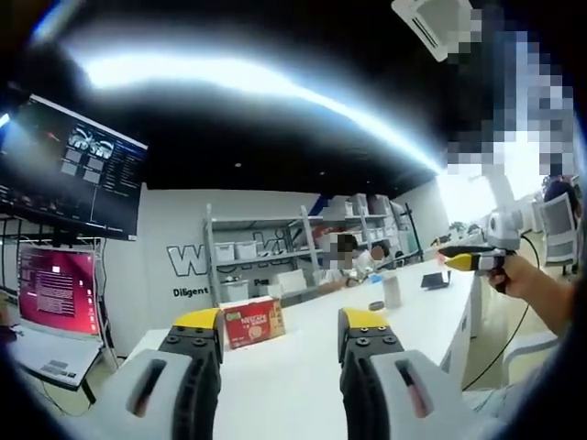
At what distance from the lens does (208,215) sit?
7.529ft

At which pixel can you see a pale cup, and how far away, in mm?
(392, 290), 715 mm

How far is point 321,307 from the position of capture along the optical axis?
3.722 feet

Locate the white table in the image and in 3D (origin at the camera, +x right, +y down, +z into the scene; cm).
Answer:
(293, 367), at (1.8, 39.3, 41.9)

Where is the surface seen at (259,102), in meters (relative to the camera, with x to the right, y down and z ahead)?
(-0.313, -1.334, 1.836)

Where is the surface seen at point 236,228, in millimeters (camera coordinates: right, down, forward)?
(-803, 97, 2970)

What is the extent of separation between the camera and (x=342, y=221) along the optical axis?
3.891 m

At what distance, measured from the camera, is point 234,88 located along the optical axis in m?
1.582

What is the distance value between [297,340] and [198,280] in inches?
94.71

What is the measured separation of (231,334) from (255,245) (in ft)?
6.571

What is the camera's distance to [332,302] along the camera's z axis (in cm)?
119.4

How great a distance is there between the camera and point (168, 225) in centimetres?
256.9

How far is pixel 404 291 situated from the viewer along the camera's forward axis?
2.997ft

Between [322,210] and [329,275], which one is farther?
[322,210]

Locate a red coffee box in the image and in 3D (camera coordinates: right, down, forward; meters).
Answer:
(253,323), at (-0.132, 0.394, 0.678)

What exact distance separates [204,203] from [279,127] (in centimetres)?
170.3

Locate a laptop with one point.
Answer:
(46, 353)

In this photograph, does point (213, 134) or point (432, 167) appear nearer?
point (213, 134)

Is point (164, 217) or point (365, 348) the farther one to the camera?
point (164, 217)

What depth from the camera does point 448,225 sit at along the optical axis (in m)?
4.152

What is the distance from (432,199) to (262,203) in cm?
502.6
